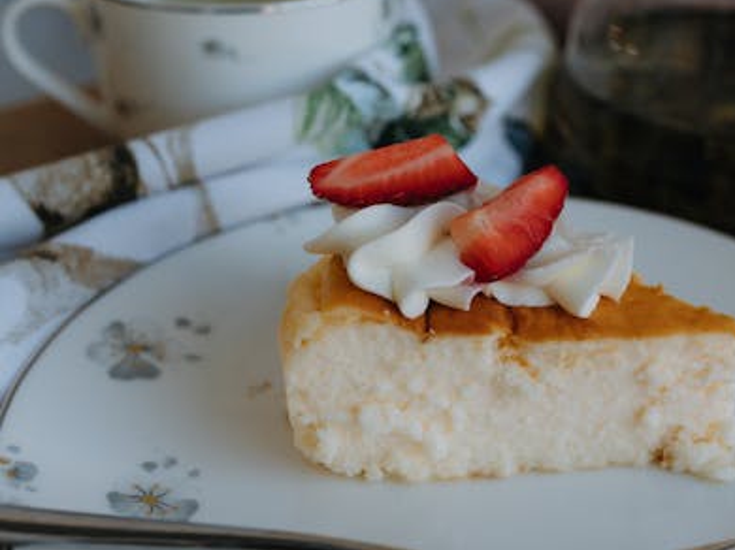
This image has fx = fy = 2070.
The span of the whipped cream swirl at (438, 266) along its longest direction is 6.9 centimetres.
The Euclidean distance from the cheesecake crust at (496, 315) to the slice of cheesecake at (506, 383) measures 1.5 centimetres.
